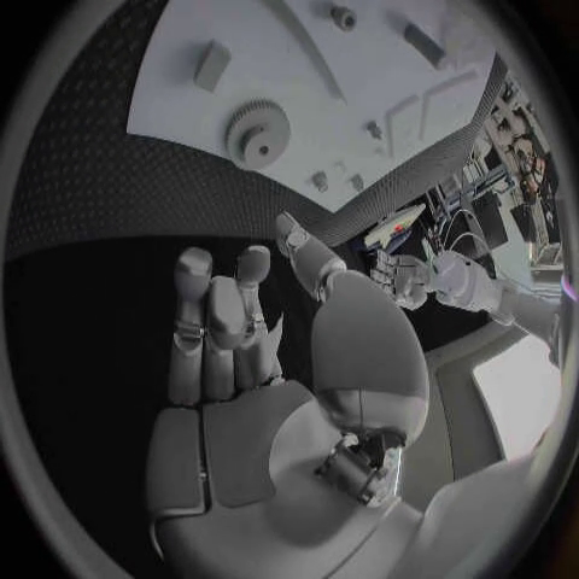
> Relative to point [257, 150], how far back does point [410, 275] sit? A rough figure will do. Don't use digits.
twenty centimetres
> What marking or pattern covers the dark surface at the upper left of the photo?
It is covered in rows of small dots.
> i need the depth for the spot at [257, 132]
A rough figure will do. Don't use digits.
eleven centimetres
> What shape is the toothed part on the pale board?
It is round, with teeth around its edge and a raised round hub.
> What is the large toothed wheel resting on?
The pale board
> How far back from the lens is point [304, 144]? A rough figure will do. Don't use digits.
sixteen centimetres
